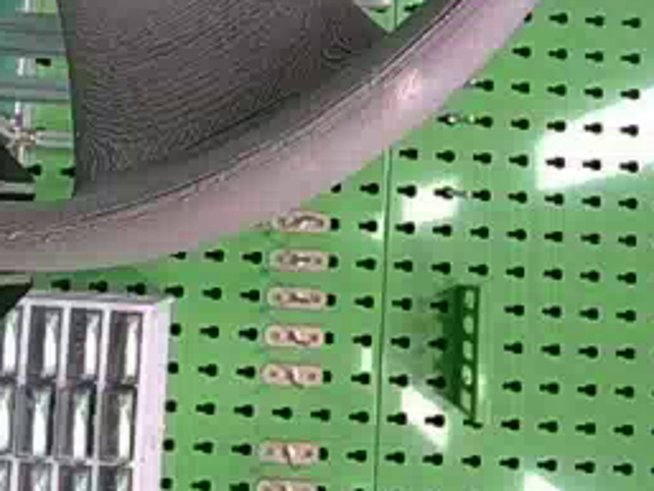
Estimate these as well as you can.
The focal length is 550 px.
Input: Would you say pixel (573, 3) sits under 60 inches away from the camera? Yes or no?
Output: yes
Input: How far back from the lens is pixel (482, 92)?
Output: 31.6 inches
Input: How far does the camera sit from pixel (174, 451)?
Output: 25.4 inches
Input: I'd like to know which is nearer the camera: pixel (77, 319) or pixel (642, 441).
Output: pixel (77, 319)
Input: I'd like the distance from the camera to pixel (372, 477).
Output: 26.5 inches
